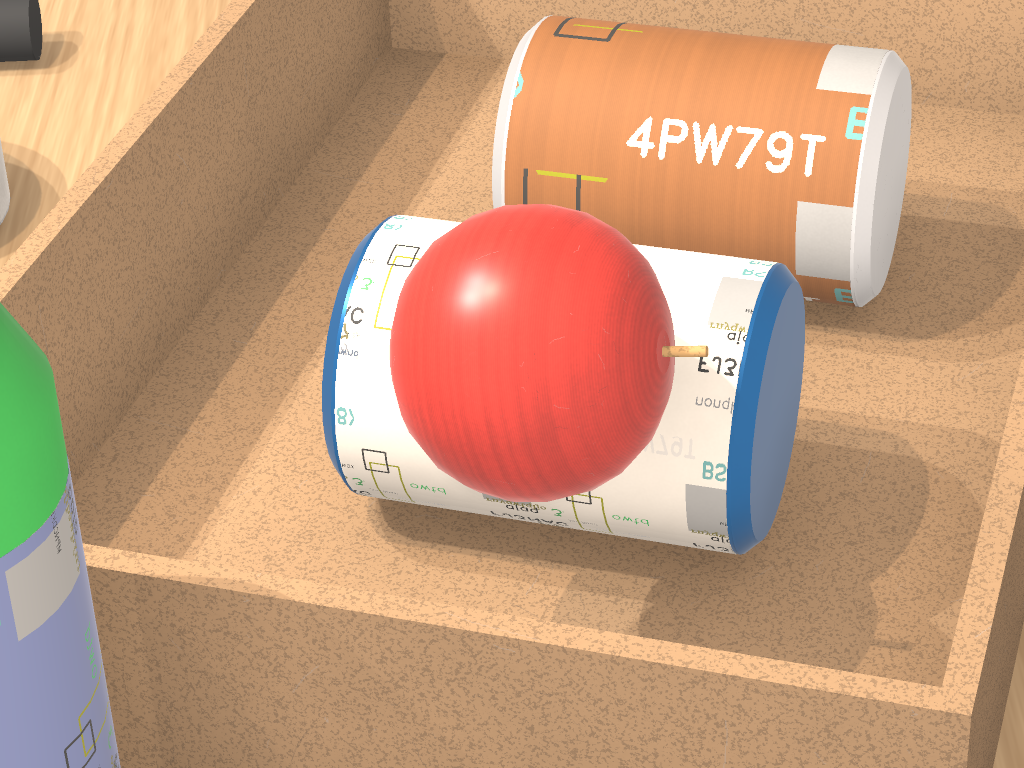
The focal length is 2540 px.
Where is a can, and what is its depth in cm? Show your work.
Pixel: (714, 144)
Endpoints: (495, 131), (904, 182)
Apparent size = √((904 − 495)² + (182 − 131)²) = 412 px
Actual size ≈ 12.3 cm
Distance from the camera = focal length × actual size ÷ apparent size = 2540 × 12.3 ÷ 412 = 75.8 cm
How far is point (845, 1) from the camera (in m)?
0.83
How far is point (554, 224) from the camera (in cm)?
56.2
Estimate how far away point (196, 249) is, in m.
0.74
